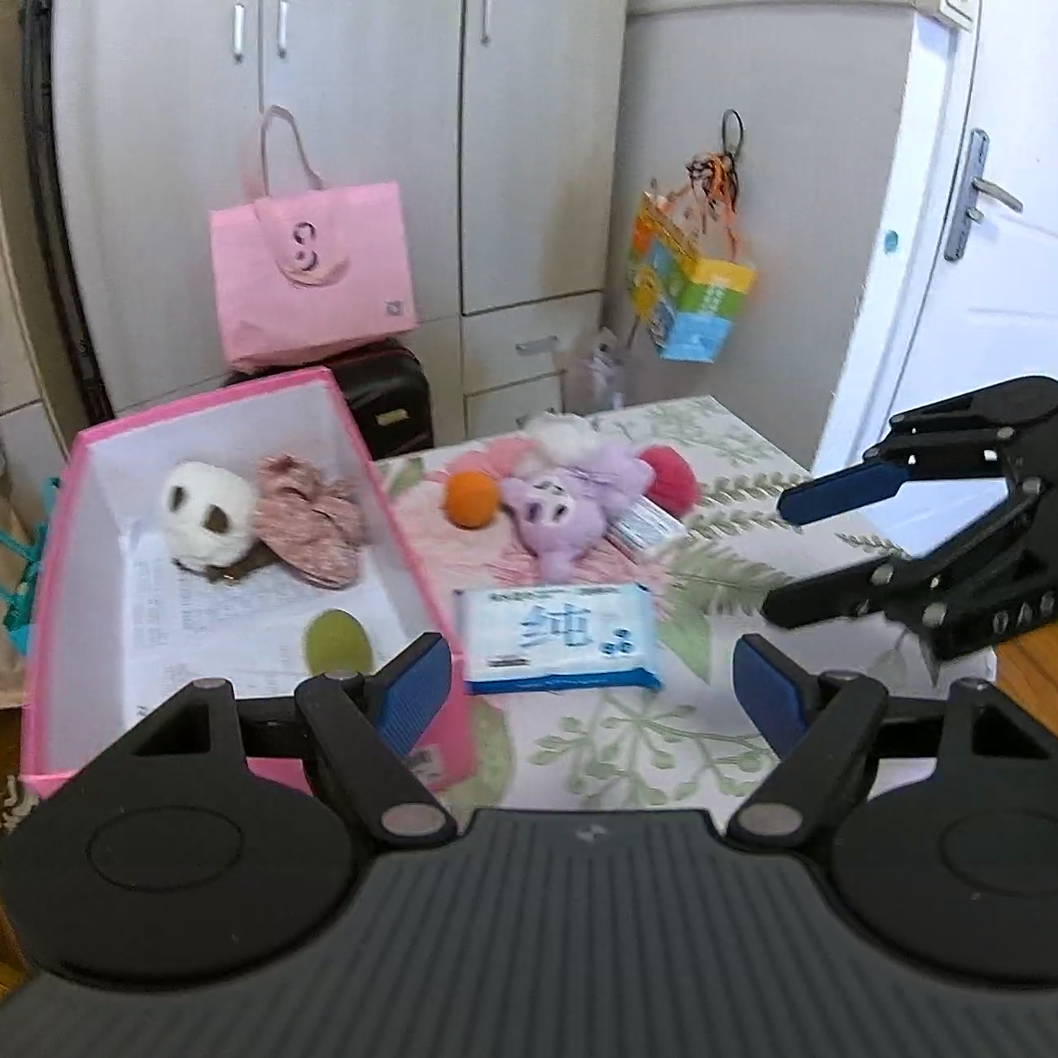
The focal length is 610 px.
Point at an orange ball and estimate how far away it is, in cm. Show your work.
Pixel: (473, 499)
Edge pixels: (471, 469), (471, 530)
Size in the image = 530 − 469 = 61 px
Real size ≈ 4.4 cm
Depth = focal length × real size / size in the image = 610 × 4.4 / 61 = 44.0 cm
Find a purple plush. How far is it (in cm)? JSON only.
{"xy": [573, 505], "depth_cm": 42.2}
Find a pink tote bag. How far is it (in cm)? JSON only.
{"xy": [312, 269], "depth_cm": 82.1}
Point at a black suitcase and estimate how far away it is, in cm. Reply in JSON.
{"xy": [390, 400], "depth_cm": 91.0}
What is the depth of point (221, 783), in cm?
6.0
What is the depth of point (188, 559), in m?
0.355
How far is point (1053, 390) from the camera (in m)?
0.195
